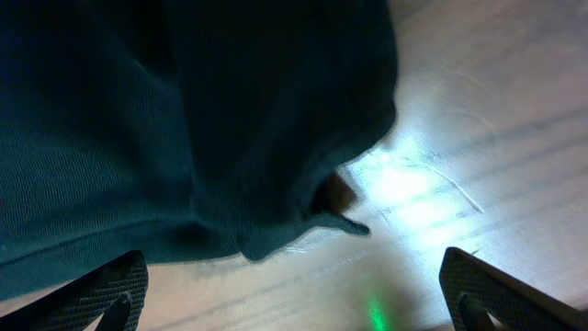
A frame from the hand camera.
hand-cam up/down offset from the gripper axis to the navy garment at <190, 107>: 0.049 meters up.
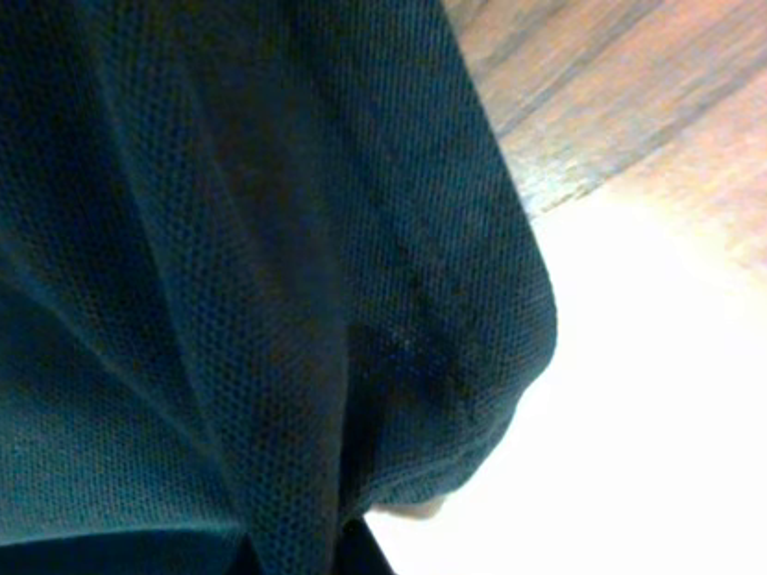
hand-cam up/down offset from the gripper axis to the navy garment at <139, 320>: 0.031 meters up.
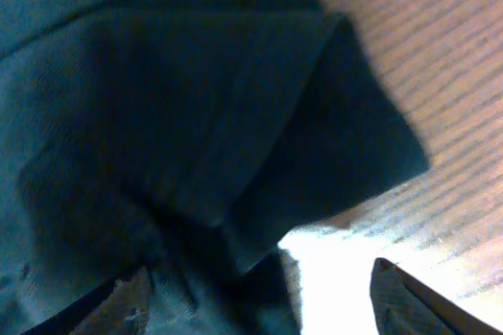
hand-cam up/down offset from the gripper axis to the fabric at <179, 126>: 0.040 meters up.
